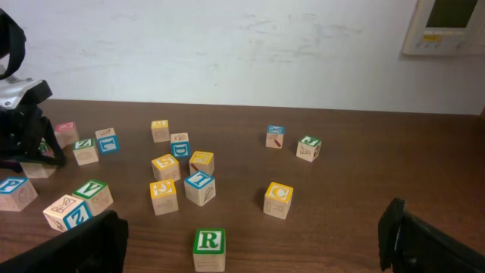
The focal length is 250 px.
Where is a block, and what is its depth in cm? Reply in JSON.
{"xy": [17, 190], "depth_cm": 30.9}
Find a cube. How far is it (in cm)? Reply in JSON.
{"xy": [278, 196], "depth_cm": 30.5}
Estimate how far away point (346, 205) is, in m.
0.33
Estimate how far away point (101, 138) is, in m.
0.42
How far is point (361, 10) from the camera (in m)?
0.51
